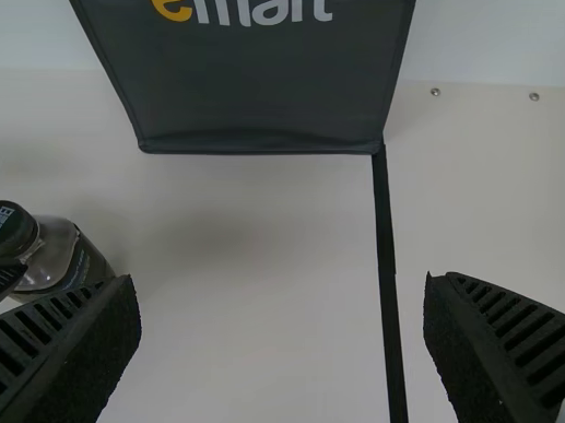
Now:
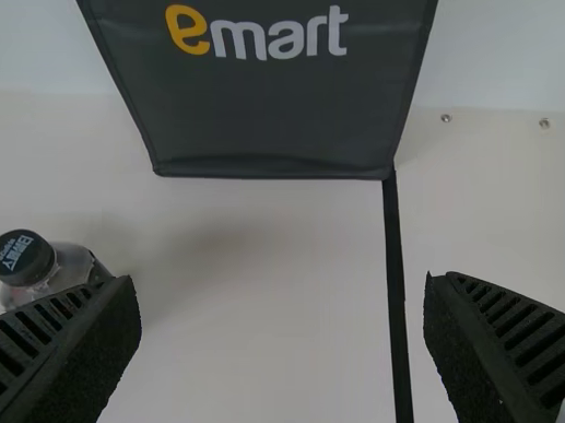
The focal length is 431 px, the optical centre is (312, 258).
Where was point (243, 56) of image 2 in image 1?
[226, 22]
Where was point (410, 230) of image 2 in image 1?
[400, 204]
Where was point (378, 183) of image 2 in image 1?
[368, 157]
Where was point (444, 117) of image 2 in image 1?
[433, 91]
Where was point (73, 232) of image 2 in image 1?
[58, 210]
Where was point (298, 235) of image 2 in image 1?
[287, 210]
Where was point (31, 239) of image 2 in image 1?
[12, 210]
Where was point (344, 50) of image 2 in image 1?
[330, 16]
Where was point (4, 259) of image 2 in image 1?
out of view
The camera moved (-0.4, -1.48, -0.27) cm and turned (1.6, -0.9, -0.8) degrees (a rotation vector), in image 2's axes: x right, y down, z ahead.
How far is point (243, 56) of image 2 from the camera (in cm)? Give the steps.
Same point in image 1: (226, 22)
Lens distortion: small
With the camera's turn undone = (226, 22) rotated by (-1.6, 0.9, 0.8) degrees = (237, 37)
Disparity in y = 37 - 56 = -19 px
Pixels from centre = 37 - 258 = -221 px
Depth = (focal length × move down - pixels from centre × move ahead) / disparity = (431 × (-1.48) - (-221) × (-0.27)) / (-19) = (-637.88 - 59.67) / (-19) = -697.55 / (-19) = 36.7 cm
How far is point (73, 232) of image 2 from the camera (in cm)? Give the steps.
Same point in image 1: (58, 210)
Lens distortion: small
With the camera's turn undone = (58, 210) rotated by (-1.6, 0.9, 0.8) degrees = (68, 219)
Disparity in y = 219 - 232 = -13 px
Pixels from centre = 219 - 258 = -39 px
Depth = (focal length × move down - pixels from centre × move ahead) / disparity = (431 × (-1.48) - (-39) × (-0.27)) / (-13) = (-637.88 - 10.53) / (-13) = -648.41 / (-13) = 49.9 cm
